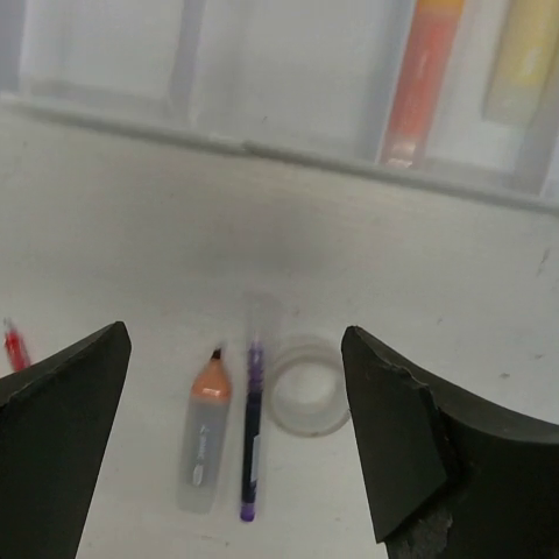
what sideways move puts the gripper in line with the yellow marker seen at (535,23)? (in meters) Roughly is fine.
Roughly 0.14 metres right.
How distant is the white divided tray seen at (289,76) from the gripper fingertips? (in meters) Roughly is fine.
The gap is 0.16 metres.
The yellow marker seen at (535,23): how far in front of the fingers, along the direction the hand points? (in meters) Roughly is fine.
Roughly 0.16 metres ahead of the tips.
